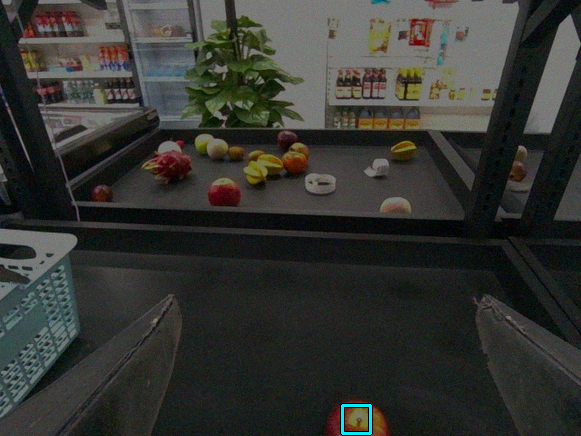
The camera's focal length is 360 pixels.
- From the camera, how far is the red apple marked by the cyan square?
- 44.4 cm
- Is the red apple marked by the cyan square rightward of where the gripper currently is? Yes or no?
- yes
